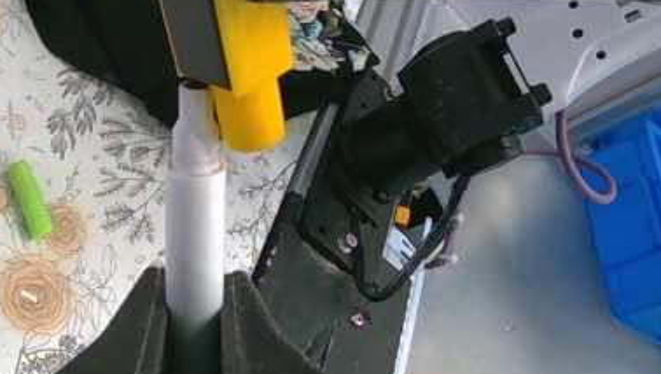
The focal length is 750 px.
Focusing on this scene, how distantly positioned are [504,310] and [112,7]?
0.41m

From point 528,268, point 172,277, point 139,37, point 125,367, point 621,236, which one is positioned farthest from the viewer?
point 621,236

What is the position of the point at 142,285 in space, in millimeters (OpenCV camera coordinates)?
(-32, 17, 123)

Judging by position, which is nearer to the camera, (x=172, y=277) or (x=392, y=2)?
(x=172, y=277)

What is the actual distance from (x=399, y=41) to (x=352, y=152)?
20.1 cm

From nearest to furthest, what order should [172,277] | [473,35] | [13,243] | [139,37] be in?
[172,277], [13,243], [139,37], [473,35]

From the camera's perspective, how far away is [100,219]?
1.325 ft

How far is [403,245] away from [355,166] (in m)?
0.08

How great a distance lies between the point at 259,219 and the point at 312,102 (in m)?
0.11

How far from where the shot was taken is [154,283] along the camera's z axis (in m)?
0.12

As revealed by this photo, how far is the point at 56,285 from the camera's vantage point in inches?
14.45

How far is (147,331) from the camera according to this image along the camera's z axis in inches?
4.01

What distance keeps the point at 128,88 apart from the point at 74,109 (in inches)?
1.52

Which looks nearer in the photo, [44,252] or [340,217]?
[44,252]

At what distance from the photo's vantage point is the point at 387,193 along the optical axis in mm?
565

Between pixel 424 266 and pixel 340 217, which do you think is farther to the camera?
pixel 424 266

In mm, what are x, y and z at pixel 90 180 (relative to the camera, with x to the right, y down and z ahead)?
(-136, -3, 409)

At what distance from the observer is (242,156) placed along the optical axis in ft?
1.66

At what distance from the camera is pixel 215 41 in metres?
0.09

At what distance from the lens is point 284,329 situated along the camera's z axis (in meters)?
0.47

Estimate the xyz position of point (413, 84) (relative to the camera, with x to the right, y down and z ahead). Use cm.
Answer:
(5.2, -6.7, 50.8)

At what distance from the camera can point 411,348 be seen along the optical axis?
547 millimetres

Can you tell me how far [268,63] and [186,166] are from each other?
0.80 inches
